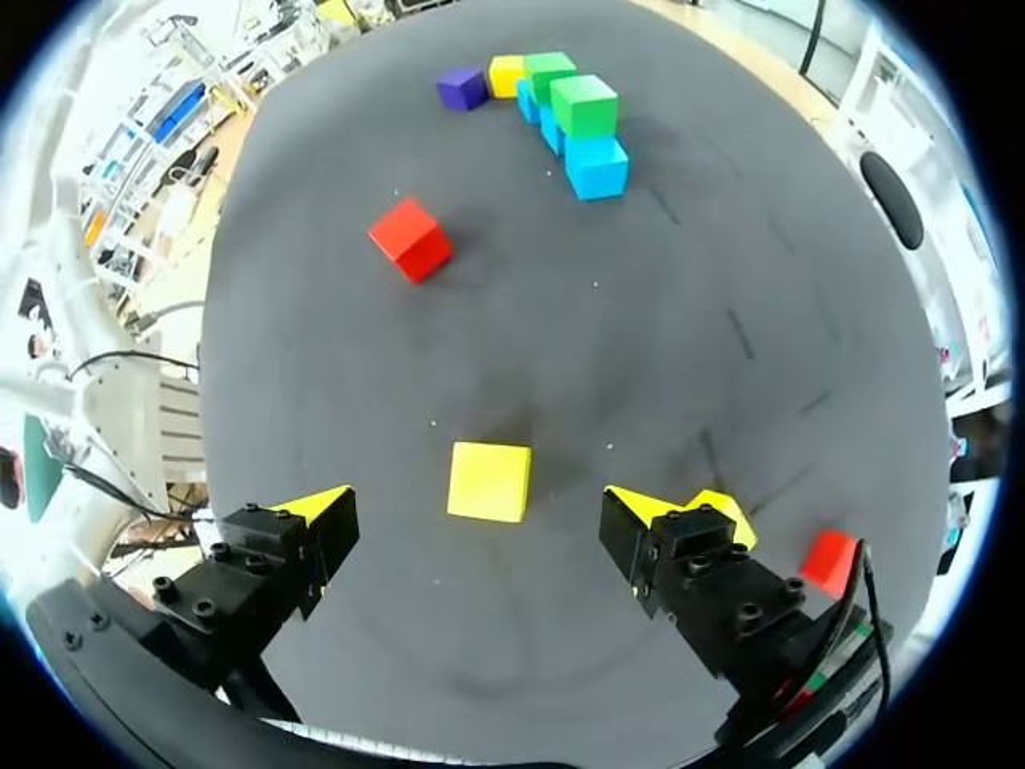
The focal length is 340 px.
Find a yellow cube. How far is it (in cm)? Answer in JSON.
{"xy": [489, 484], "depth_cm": 12.6}
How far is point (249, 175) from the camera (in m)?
0.273
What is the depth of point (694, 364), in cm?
14.9
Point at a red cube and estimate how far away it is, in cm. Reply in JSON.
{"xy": [407, 233], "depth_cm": 16.0}
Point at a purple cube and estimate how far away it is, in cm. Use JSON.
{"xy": [460, 87], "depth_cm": 19.3}
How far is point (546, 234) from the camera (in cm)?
17.8
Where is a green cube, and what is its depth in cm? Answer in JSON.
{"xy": [585, 104], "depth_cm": 12.9}
